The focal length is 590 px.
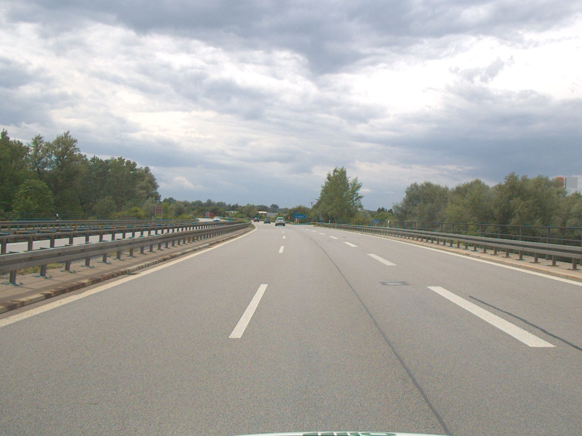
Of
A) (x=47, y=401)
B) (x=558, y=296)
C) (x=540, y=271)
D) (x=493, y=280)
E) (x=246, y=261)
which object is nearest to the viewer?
(x=47, y=401)

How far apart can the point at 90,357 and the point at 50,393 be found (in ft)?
4.44

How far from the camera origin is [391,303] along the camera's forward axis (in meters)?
10.5

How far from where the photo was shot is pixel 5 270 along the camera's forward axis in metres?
10.4

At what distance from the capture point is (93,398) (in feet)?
16.8

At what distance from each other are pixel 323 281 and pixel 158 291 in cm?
403

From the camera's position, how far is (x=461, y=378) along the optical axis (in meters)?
5.58

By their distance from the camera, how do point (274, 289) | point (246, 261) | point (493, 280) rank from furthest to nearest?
1. point (246, 261)
2. point (493, 280)
3. point (274, 289)

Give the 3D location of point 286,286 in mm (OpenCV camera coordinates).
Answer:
(-97, 1459, 13155)

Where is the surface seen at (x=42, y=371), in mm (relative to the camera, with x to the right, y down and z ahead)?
(-2496, 1470, 6042)

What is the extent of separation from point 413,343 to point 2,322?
5989mm

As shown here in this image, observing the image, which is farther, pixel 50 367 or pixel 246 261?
pixel 246 261

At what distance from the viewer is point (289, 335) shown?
7709 millimetres

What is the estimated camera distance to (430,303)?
1044 centimetres

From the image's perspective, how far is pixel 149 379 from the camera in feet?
18.7

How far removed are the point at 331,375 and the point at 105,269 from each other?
11.5 metres

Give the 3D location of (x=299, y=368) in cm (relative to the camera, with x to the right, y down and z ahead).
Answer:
(9, 150, 614)

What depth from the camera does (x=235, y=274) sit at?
1602 cm

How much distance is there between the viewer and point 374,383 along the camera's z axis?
17.9 ft

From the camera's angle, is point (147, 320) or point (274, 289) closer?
point (147, 320)

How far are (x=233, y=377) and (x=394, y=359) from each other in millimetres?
1809

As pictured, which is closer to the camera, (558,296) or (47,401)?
(47,401)

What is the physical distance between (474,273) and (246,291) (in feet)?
23.0
